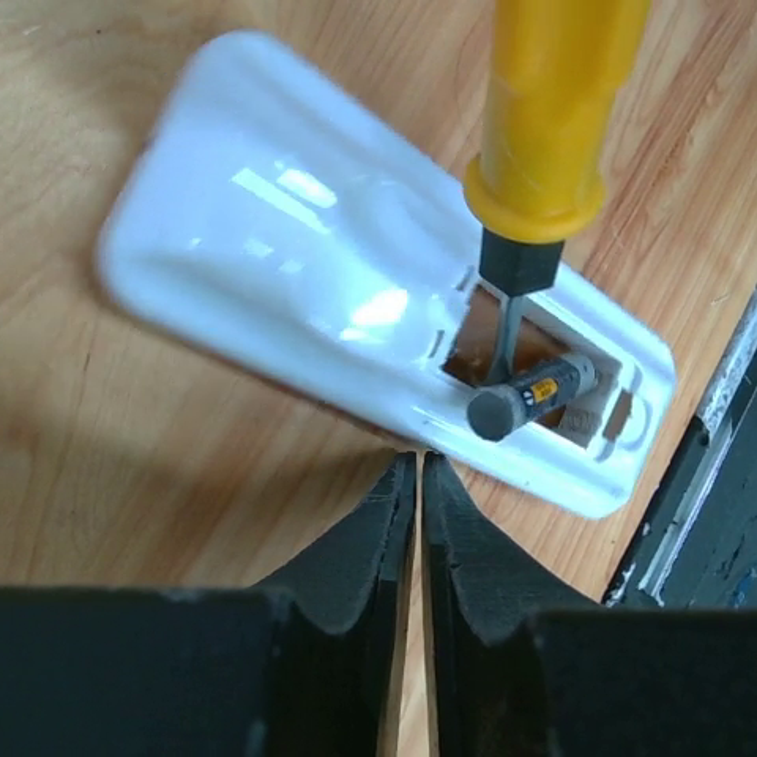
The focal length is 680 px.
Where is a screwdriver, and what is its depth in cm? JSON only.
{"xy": [566, 43], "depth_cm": 6.7}
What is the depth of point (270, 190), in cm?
11.9
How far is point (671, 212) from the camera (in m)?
0.187
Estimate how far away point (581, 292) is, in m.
0.154
